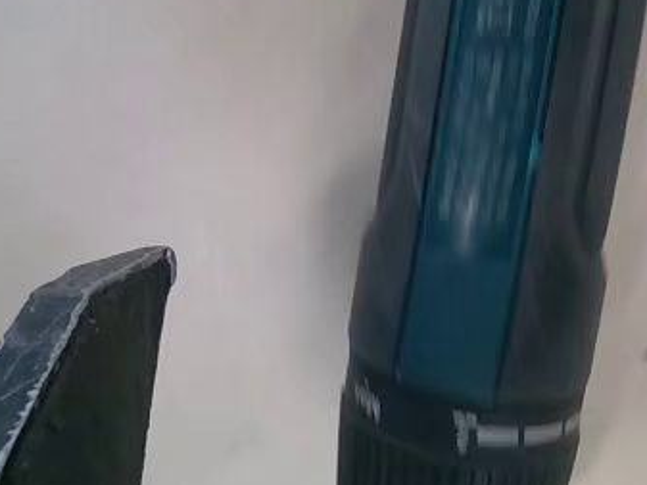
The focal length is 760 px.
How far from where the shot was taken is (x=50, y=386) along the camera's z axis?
68mm

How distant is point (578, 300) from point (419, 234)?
23mm

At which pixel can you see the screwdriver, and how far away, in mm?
[509,112], 98 mm

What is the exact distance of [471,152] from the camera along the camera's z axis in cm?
10.0

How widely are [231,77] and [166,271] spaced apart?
0.04 metres

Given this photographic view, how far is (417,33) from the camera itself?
0.10m

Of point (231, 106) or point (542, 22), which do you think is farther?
point (231, 106)

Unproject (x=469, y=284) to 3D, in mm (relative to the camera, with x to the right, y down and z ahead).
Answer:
(20, 6, 102)

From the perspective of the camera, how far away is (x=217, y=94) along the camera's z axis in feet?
0.47

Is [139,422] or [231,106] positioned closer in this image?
[139,422]

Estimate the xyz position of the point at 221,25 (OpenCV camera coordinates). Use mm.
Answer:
(-19, -40, 139)

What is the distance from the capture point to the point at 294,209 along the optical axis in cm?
14.2

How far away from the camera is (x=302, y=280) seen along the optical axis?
0.14 metres

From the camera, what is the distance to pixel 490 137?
0.325 ft

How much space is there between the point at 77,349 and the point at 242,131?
0.08m

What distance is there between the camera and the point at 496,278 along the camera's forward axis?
0.10 meters

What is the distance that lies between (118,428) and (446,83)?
0.194 ft
